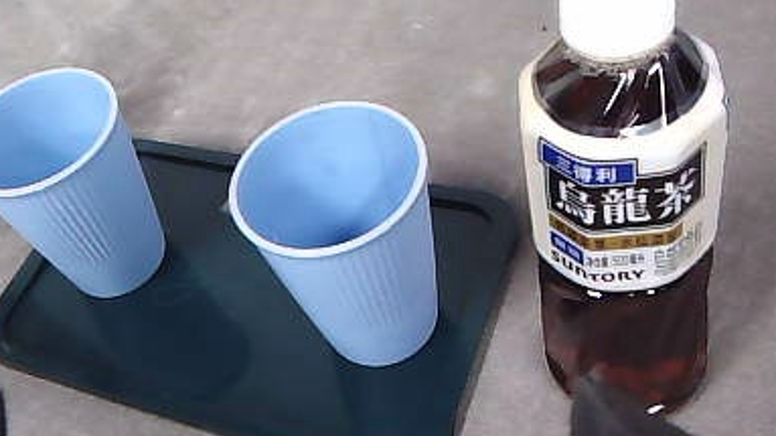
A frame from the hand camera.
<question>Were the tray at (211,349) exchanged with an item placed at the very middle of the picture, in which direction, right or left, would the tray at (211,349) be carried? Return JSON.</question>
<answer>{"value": "right"}</answer>
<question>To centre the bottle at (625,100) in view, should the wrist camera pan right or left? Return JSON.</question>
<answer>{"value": "right"}</answer>
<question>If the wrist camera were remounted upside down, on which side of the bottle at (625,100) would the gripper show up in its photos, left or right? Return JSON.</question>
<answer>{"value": "right"}</answer>
